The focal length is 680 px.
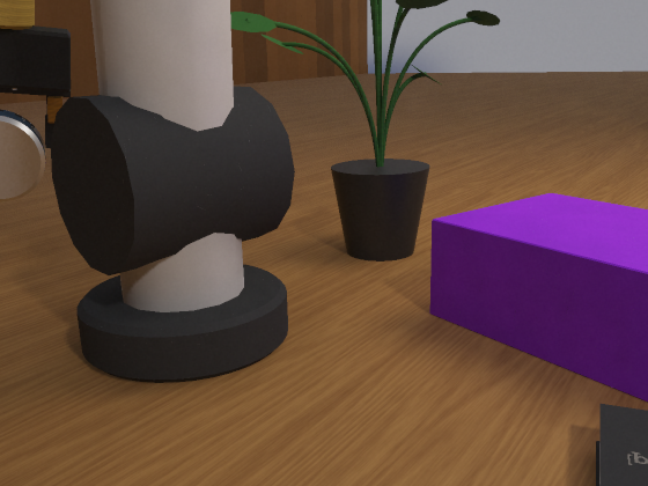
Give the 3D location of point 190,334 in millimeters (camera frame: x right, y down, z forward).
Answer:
(-77, 53, 389)

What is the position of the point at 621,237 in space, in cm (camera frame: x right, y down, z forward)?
(18.1, -0.3, 41.5)

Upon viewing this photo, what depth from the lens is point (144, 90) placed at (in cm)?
37.7

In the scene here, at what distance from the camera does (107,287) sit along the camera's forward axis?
1.513 ft

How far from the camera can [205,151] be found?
0.387m

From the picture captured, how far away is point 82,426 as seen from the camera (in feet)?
1.161

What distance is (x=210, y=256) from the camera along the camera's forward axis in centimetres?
41.3

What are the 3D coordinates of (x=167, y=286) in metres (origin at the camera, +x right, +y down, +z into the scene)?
(-0.095, 0.026, 0.409)

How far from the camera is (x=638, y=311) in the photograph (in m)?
0.360

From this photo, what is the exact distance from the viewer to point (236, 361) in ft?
1.331

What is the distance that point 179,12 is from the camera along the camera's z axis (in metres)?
0.368

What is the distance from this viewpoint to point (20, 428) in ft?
1.158
